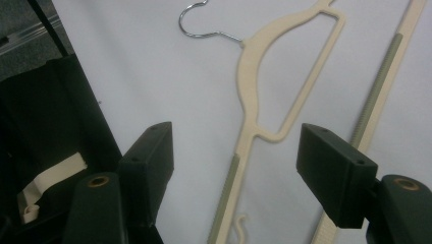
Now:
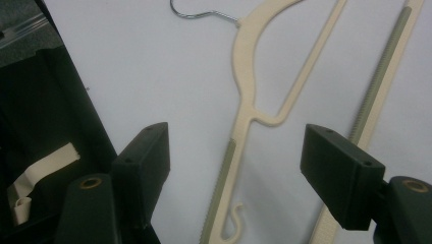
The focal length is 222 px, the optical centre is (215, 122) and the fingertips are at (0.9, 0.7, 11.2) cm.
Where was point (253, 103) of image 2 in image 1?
[256, 120]
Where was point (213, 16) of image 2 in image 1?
[219, 37]
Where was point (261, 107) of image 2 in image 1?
[263, 124]
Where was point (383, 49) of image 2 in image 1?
[378, 71]
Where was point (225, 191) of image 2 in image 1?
[229, 203]
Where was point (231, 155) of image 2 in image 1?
[235, 169]
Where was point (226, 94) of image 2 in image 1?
[231, 110]
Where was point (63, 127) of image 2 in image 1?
[72, 137]
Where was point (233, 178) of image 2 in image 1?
[237, 191]
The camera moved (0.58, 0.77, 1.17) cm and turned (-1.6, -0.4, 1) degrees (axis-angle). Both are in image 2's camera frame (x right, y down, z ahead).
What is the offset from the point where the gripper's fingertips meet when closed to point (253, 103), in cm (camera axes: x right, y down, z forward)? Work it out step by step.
Match in image 1: (256, 120)
Lens distortion: small
Without the rotation = (256, 120) rotated by (1.6, 0.4, -1) degrees = (258, 113)
Parallax in y = 113 - 103 = 10 px
Pixels from centre = 113 - 122 = -9 px
Depth = (focal length * move down - pixels from centre * move ahead) / parallax = (222 * 0.77 - (-9) * 1.17) / 10 = (170.94 - (-10.53)) / 10 = 181.47 / 10 = 18.1 cm
Right of the camera = (x - centre x) * depth / focal length = (253 - 215) * 18.1 / 222 = 3.1 cm
Down from the camera = (y - centre y) * depth / focal length = (103 - 122) * 18.1 / 222 = -1.5 cm
From the fingertips = (right, down, depth) - fingertips = (3.1, -1.5, 18.1) - (0.9, 0.7, 11.2) = (2.2, -2.2, 6.9) cm
Would the fingertips close on that exact spot? no
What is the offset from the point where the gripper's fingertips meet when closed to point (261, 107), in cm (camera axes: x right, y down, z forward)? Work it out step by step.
Match in image 1: (263, 124)
Lens distortion: small
Without the rotation = (263, 124) rotated by (1.6, 0.4, -1) degrees = (265, 117)
Parallax in y = 117 - 107 = 10 px
Pixels from centre = 117 - 122 = -5 px
Depth = (focal length * move down - pixels from centre * move ahead) / parallax = (222 * 0.77 - (-5) * 1.17) / 10 = (170.94 - (-5.85)) / 10 = 176.79 / 10 = 17.7 cm
Right of the camera = (x - centre x) * depth / focal length = (261 - 215) * 17.7 / 222 = 3.7 cm
Down from the camera = (y - centre y) * depth / focal length = (107 - 122) * 17.7 / 222 = -1.2 cm
From the fingertips = (right, down, depth) - fingertips = (3.7, -1.2, 17.7) - (0.9, 0.7, 11.2) = (2.8, -1.9, 6.5) cm
Would the fingertips close on that exact spot? no
